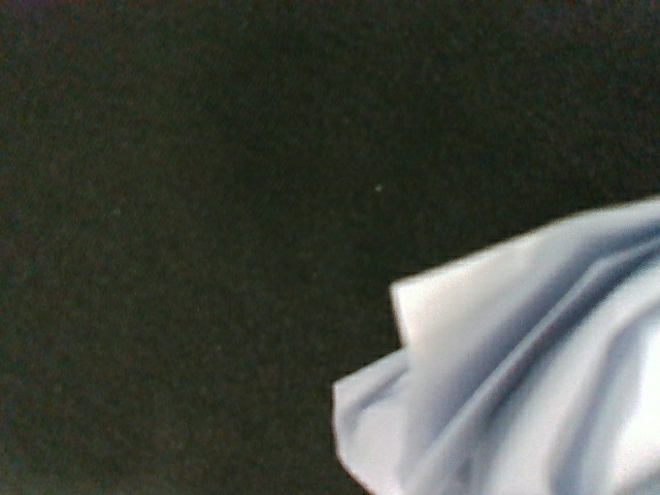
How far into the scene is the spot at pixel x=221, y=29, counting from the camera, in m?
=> 0.081
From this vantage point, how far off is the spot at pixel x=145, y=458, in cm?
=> 8.2
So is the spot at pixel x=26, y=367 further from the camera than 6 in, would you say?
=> nope
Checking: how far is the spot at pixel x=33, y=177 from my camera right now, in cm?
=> 8.2
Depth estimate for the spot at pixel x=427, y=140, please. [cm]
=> 8.1
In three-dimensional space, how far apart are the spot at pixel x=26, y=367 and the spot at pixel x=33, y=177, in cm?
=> 2.5
